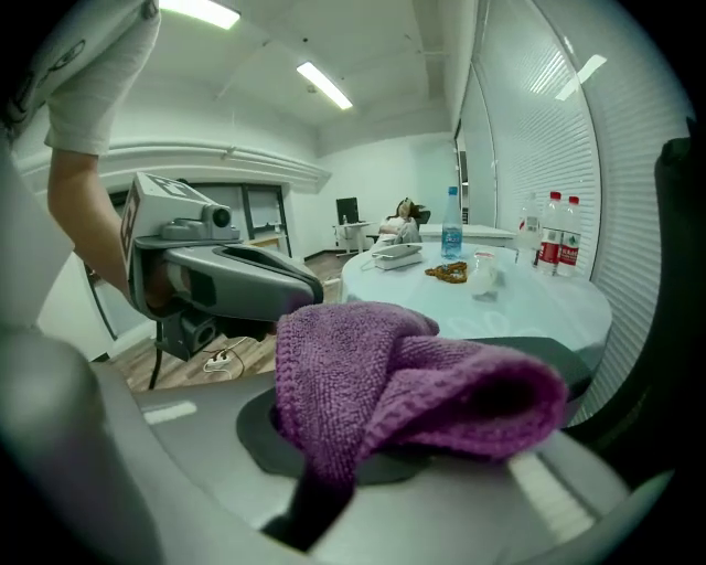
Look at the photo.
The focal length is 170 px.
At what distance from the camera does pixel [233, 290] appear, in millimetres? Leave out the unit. 83
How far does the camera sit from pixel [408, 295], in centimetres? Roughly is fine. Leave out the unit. 30
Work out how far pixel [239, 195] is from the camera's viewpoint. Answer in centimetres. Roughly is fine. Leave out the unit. 264
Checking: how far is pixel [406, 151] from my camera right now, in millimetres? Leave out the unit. 2804
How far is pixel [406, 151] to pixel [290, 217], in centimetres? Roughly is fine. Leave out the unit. 285
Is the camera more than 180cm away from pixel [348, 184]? Yep
